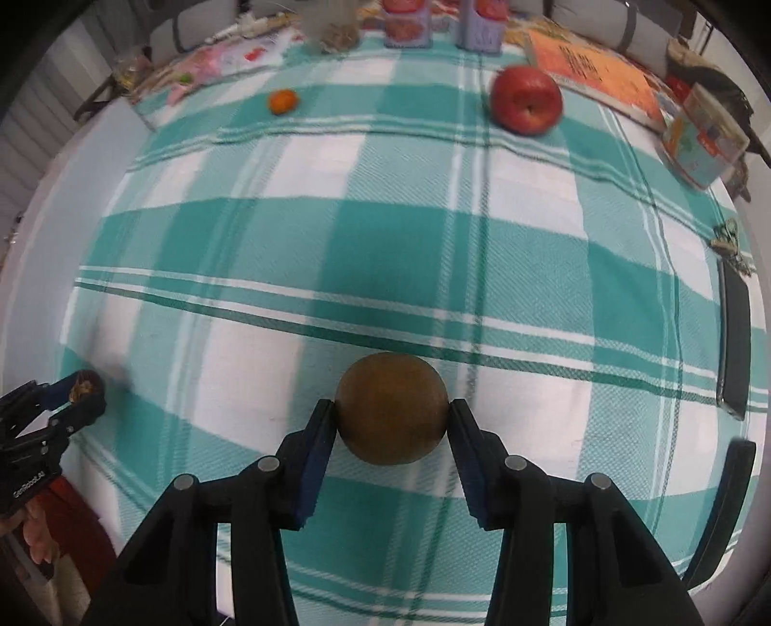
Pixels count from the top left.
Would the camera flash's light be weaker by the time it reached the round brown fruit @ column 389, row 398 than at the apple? no
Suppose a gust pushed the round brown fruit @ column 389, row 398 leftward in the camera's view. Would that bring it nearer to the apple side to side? no
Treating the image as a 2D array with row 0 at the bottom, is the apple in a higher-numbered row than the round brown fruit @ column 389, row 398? yes
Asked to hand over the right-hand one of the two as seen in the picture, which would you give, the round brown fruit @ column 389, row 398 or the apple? the apple
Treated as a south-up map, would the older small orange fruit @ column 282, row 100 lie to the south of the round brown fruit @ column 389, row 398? yes
